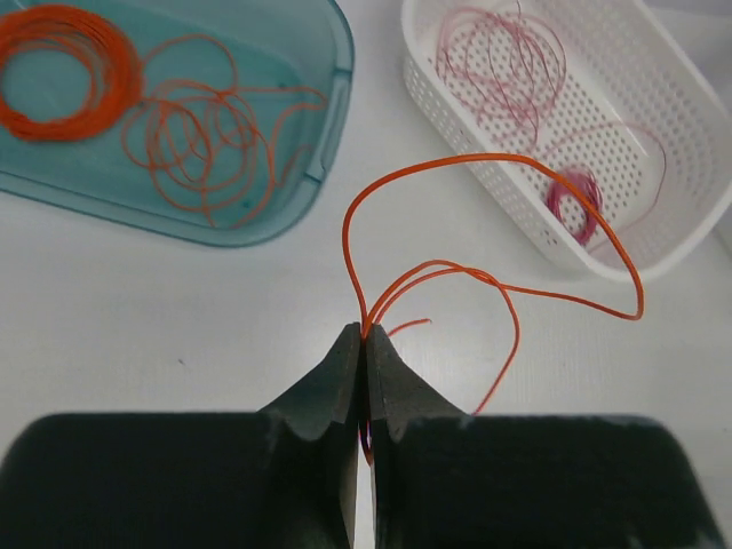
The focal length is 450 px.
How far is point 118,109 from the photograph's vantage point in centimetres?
41.3

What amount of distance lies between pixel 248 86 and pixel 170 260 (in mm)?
189

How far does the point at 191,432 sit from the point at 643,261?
0.483m

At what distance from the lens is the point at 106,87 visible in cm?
41.5

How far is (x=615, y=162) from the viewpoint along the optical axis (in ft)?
1.684

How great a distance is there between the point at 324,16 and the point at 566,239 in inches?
11.30

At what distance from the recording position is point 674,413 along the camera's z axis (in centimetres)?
49.2

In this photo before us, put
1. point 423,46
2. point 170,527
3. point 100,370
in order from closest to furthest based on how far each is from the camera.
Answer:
point 170,527, point 100,370, point 423,46

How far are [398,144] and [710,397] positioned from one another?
0.452m

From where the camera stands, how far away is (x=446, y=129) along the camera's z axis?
44.7 centimetres

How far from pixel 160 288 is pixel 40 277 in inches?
3.96

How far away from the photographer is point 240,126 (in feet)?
1.436

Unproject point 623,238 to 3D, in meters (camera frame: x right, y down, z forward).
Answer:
(0.278, -0.047, 0.485)

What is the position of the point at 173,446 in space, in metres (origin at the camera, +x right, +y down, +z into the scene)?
(-0.014, 0.012, 0.032)

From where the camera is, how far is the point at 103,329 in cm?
39.3

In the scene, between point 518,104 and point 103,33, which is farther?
point 518,104

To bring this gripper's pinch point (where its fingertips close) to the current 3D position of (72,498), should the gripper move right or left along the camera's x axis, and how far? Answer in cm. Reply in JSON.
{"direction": "left", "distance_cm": 1.9}

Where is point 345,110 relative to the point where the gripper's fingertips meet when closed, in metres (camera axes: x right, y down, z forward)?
(-0.018, -0.165, 0.237)

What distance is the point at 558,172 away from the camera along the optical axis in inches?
19.52

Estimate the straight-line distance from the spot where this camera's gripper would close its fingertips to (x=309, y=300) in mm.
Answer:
287

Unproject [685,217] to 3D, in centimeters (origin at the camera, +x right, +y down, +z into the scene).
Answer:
(31.9, -6.4, 44.7)

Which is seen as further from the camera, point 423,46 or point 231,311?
point 423,46

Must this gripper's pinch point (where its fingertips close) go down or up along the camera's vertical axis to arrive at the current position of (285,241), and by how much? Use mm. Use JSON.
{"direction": "up", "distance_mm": 56}

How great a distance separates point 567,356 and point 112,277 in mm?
457

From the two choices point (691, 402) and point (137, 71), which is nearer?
point (137, 71)

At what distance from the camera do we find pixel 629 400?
484 mm

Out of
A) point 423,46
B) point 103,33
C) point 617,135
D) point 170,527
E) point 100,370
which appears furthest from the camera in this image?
point 617,135
